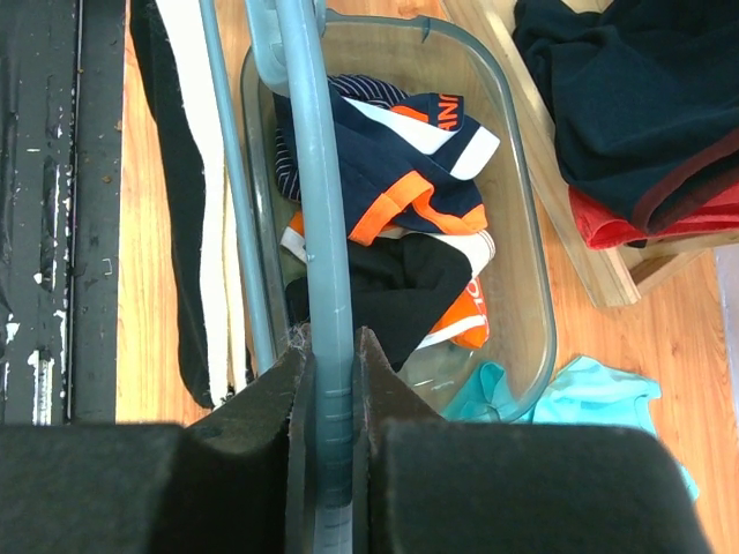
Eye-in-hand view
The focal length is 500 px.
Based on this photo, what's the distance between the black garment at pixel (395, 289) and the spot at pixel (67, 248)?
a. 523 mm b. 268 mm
b

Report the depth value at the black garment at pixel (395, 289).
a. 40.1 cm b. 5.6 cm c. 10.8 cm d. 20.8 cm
a

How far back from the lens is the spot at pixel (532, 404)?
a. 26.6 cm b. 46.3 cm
b

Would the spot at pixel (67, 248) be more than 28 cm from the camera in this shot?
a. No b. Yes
b

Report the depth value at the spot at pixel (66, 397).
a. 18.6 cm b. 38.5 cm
b

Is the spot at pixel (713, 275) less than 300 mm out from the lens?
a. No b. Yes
a

